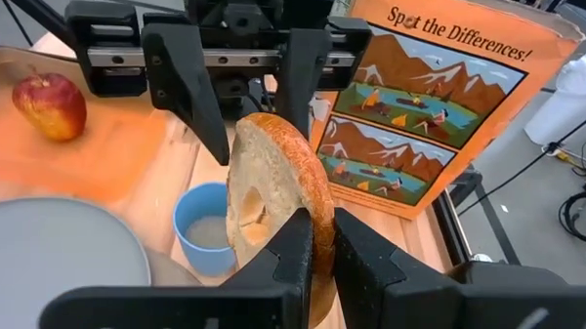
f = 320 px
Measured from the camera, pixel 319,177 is 10.5 centimetres away.
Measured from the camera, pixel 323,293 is 10.0 centimetres away.
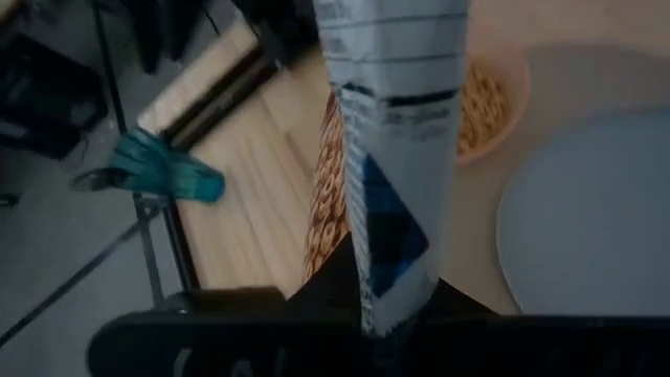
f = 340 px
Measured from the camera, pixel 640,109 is 34.2 centimetres away.
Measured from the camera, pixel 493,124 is 37.1 centimetres away.
